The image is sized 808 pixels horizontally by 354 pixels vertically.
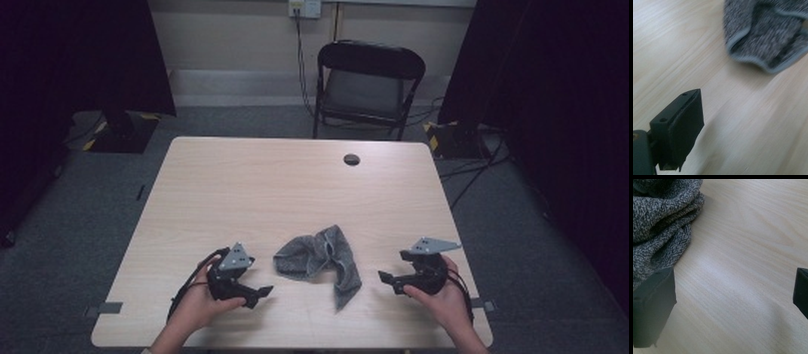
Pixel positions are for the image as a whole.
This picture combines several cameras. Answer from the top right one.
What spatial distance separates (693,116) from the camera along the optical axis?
0.280 ft

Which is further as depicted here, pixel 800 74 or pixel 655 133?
pixel 800 74

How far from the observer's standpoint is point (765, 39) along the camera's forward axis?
126mm

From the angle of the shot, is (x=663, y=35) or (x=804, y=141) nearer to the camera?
(x=804, y=141)

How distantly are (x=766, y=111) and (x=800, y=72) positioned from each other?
51mm

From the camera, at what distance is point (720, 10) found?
18.6cm

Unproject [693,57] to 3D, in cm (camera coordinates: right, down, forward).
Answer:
(-2.4, -2.8, 15.5)

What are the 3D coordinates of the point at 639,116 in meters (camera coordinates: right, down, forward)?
(-0.061, 0.022, 0.131)

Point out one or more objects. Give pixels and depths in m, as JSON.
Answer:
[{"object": "cloth", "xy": [774, 33], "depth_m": 0.129}]

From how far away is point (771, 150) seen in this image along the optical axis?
0.107 meters

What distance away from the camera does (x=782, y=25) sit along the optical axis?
13.4cm

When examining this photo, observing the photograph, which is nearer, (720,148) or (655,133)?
(655,133)

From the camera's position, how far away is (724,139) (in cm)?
11.5

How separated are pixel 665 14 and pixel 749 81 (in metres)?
0.128

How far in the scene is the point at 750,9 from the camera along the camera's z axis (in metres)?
0.137

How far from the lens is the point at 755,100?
0.415 ft

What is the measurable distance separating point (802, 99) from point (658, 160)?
0.356ft

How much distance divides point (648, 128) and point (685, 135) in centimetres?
6.0
